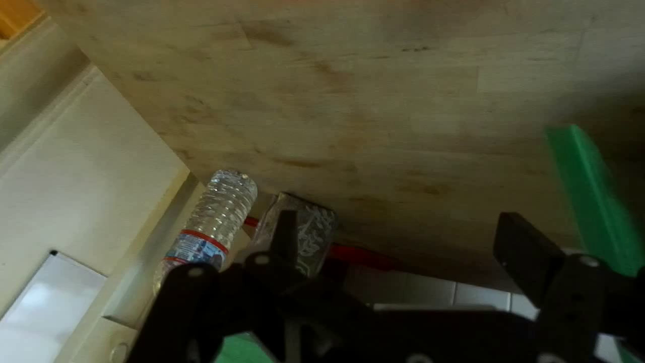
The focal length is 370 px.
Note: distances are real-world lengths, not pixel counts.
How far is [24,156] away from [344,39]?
1408 millimetres

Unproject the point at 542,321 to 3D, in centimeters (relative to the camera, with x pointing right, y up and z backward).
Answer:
(4.8, -3.0, -8.1)

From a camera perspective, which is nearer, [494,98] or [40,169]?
[494,98]

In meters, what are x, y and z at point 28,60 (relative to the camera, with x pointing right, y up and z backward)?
(-1.017, 0.419, -1.268)

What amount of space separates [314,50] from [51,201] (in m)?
1.41

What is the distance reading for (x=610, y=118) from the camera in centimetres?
25.0

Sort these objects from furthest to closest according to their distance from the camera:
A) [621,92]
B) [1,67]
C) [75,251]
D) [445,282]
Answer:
1. [75,251]
2. [1,67]
3. [445,282]
4. [621,92]

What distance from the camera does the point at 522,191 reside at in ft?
1.11

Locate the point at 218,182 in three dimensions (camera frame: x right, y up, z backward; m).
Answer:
(-0.134, 0.000, -0.463)

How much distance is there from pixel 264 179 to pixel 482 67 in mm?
301

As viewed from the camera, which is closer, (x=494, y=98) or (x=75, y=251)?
(x=494, y=98)

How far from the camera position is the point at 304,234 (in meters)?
0.45

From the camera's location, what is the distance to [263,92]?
1.097ft

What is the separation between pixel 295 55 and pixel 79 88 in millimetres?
1397

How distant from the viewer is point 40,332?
51.82 inches

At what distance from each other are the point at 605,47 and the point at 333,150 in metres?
0.23

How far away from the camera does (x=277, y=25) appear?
0.885ft

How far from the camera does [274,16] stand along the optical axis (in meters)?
0.26

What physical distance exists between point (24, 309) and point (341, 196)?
1.41 m

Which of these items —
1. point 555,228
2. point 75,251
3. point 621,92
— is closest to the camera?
point 621,92

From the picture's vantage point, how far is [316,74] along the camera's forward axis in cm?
29.8

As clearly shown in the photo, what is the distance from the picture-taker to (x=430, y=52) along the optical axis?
0.819ft

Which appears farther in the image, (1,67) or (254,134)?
(1,67)
